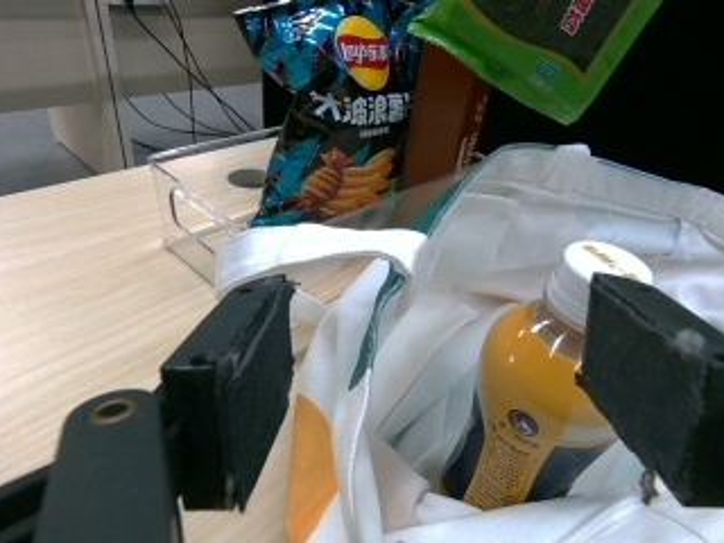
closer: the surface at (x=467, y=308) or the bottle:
The bottle.
